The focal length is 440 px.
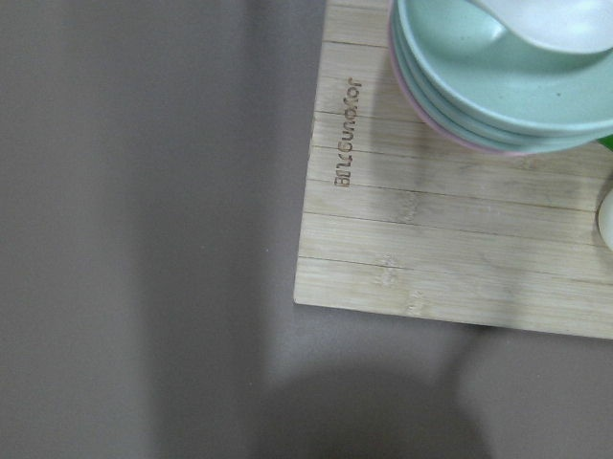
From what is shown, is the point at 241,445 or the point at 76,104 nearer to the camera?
the point at 76,104

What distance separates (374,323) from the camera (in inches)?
12.73

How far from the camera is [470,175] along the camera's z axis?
294 mm

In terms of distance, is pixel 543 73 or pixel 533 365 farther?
pixel 533 365

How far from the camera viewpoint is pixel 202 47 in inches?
12.04

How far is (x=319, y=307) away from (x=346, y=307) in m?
0.025

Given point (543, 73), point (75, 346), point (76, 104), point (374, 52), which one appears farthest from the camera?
point (75, 346)

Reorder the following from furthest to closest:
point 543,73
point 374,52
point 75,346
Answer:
point 75,346
point 374,52
point 543,73

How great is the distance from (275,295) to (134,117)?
0.162 meters

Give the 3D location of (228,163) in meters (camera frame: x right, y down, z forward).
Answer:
(-0.056, -0.046, 0.314)

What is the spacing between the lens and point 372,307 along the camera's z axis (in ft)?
1.004

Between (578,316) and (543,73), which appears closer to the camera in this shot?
(543,73)

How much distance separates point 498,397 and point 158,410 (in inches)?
10.04

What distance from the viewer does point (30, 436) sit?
13.50 inches

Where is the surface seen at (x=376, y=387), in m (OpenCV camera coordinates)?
(0.051, 0.119, 0.329)

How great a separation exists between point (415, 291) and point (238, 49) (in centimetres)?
20.7

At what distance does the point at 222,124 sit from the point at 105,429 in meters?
0.250

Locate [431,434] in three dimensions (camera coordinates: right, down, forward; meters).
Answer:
(0.093, 0.155, 0.332)

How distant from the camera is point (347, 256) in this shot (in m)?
0.303

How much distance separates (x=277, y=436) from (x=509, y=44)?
303mm

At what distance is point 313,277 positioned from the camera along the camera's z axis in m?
0.305

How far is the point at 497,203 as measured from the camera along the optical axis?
295 mm

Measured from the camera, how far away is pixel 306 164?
0.312m
